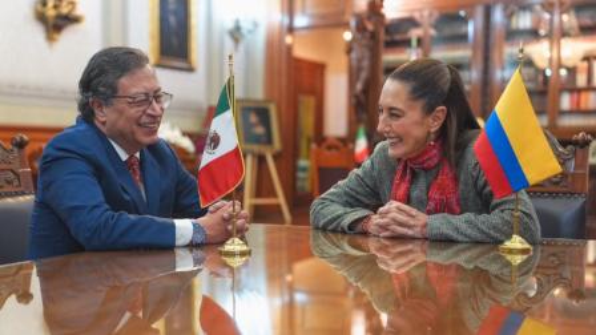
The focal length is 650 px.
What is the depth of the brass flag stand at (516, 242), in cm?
149.7
